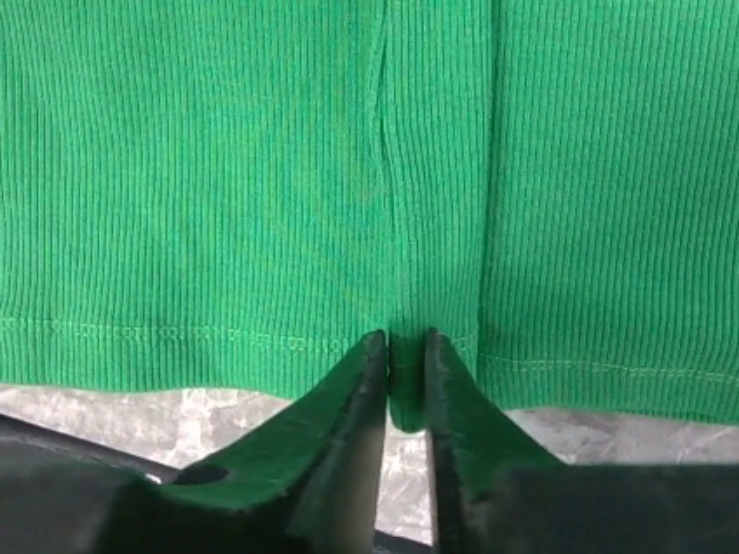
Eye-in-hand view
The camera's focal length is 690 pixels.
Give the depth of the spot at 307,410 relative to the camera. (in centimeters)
10 cm
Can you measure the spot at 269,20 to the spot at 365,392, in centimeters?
8 cm
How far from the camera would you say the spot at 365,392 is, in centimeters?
12 cm
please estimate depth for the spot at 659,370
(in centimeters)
15 cm
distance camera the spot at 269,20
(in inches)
6 in
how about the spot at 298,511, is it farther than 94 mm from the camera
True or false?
false
